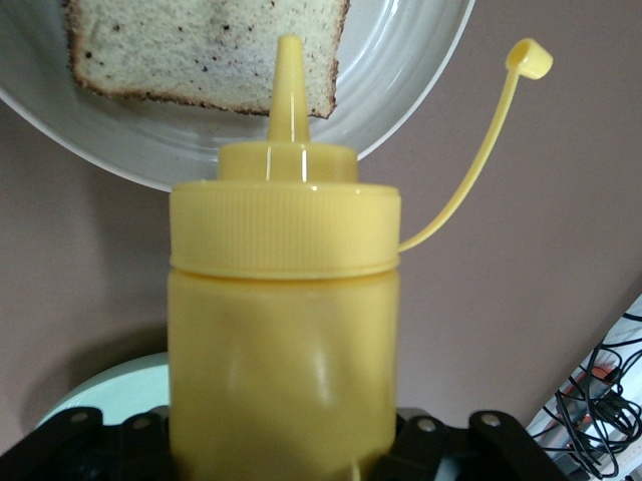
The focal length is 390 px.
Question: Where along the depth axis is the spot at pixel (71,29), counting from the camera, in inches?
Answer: roughly 5.5 inches

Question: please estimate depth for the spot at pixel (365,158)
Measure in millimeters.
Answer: roughly 231 millimeters

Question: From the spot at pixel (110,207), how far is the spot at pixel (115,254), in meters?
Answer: roughly 0.029 meters

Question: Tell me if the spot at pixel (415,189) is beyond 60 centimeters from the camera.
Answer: no

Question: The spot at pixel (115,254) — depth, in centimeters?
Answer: roughly 21.5 centimeters

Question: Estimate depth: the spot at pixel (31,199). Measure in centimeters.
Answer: roughly 18.5 centimeters

